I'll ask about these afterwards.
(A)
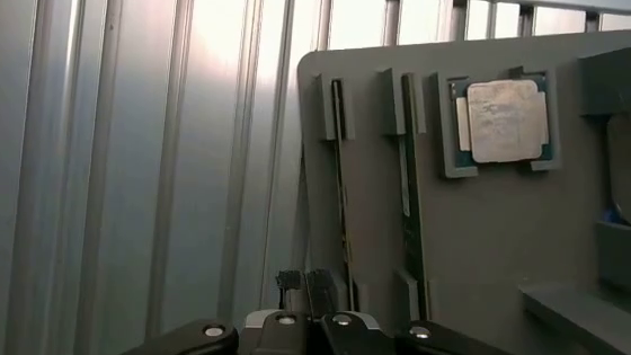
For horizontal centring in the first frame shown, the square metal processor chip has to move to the left.
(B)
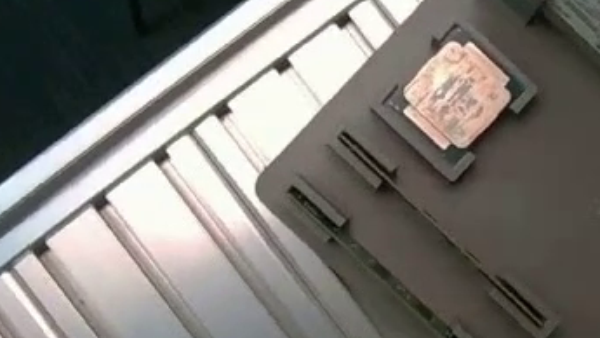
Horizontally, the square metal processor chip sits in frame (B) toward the right.
